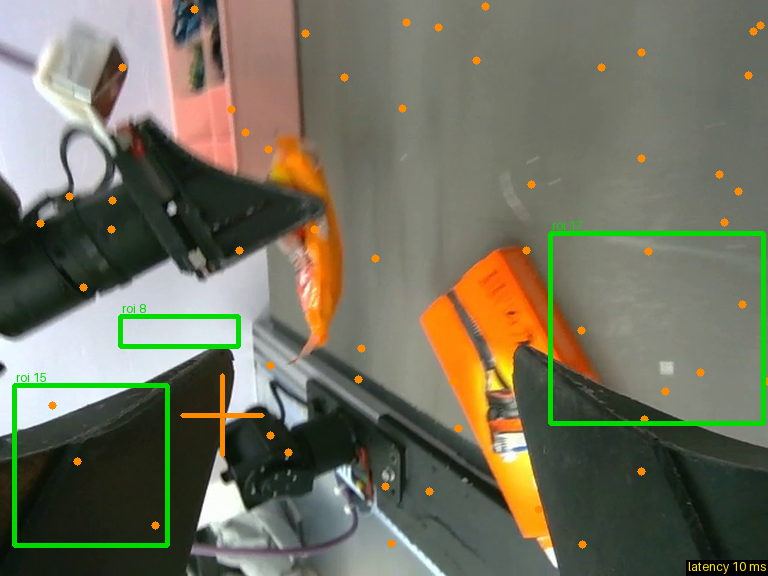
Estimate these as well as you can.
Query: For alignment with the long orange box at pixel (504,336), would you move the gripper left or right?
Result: right
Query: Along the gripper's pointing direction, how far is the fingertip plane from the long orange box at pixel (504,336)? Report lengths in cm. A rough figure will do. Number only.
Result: 10
